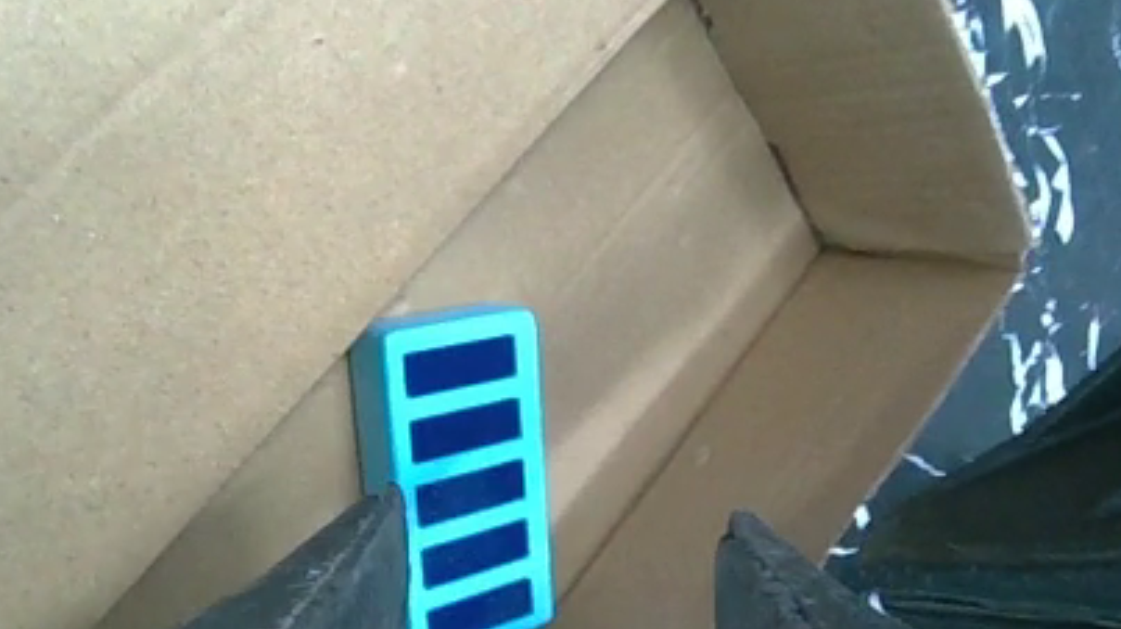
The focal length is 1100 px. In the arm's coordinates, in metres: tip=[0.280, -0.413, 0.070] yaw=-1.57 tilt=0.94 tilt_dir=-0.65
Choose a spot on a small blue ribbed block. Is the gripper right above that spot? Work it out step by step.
Small blue ribbed block: pixel (452, 427)
Where the gripper would land: (420, 479)
Error right in the picture: about 0.006 m
Error up in the picture: about 0.008 m
Picture right, in the arm's axes = (cos(yaw), sin(yaw)) = (cos(-1.57), sin(-1.57)) = (0.001, -1.000)
Picture up, in the arm's axes = (-sin(yaw), cos(yaw)) = (1.000, 0.001)
Move = error right * picture right + error up * picture up = 0.006 * (0.001, -1.000) + 0.008 * (1.000, 0.001) = (0.008, -0.006) m
Target = tip + move = (0.280, -0.413) + (0.008, -0.006) = (0.288, -0.419) m
Length of the move = sqrt(0.008^2 + (-0.006)^2) = 0.010 m
Lined up (within 0.02 m)? 0.010 < 0.02, so yes
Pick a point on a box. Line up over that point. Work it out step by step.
Box: pixel (285, 37)
Where the gripper would land: (420, 479)
Error right in the picture: about -0.038 m
Error up in the picture: about 0.061 m
Picture right, in the arm's axes = (cos(yaw), sin(yaw)) = (cos(-1.57), sin(-1.57)) = (0.001, -1.000)
Picture up, in the arm's axes = (-sin(yaw), cos(yaw)) = (1.000, 0.001)
Move = error right * picture right + error up * picture up = -0.038 * (0.001, -1.000) + 0.061 * (1.000, 0.001) = (0.061, 0.038) m
Target = tip + move = (0.280, -0.413) + (0.061, 0.038) = (0.341, -0.375) m
Length of the move = sqrt(0.061^2 + 0.038^2) = 0.072 m
Lined up already (within 0.02 m)? 0.072 >= 0.02, so no
